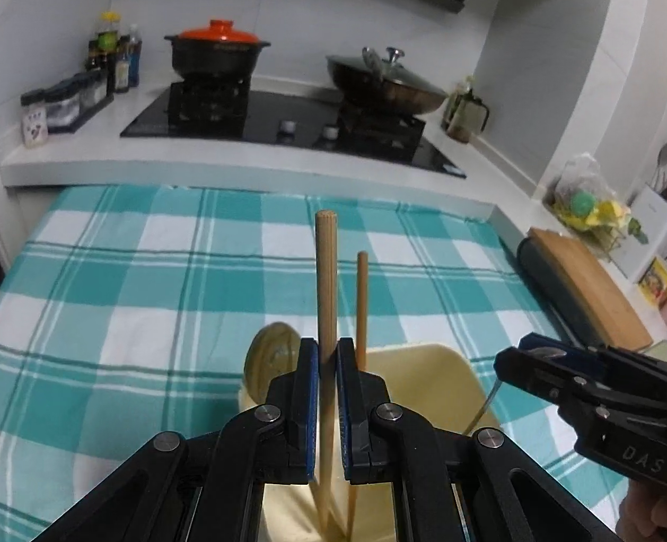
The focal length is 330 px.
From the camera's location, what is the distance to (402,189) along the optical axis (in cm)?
59.1

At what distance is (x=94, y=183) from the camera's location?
0.43 m

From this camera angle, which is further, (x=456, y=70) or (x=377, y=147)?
(x=456, y=70)

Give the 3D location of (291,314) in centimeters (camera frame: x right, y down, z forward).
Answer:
(-4.8, 5.0, 37.4)

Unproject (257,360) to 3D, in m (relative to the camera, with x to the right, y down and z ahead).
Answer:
(-0.039, 0.046, 0.162)

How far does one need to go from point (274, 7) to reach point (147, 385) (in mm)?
1009

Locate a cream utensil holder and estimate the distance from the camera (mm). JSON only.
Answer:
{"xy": [426, 385], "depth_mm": 232}

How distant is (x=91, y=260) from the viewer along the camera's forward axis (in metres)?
0.34

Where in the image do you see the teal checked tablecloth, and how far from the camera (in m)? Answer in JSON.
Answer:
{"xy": [140, 285], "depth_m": 0.340}

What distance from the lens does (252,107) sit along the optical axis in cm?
70.8

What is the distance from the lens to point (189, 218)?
447mm

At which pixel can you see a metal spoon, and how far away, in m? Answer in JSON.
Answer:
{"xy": [268, 365], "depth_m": 0.163}

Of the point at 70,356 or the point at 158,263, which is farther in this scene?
the point at 158,263

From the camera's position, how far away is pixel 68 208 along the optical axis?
0.39 m

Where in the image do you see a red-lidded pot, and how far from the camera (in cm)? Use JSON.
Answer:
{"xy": [217, 52], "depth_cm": 53.5}

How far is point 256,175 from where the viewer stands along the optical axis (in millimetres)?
512

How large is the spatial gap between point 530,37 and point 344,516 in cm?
120.3

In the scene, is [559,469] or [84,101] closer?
[559,469]

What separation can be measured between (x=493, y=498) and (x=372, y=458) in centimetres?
3.1

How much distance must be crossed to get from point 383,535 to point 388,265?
363 mm

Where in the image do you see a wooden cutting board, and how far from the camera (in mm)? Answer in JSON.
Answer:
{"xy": [586, 279], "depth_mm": 483}

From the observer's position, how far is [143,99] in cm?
65.8

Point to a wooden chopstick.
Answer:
[326,285]
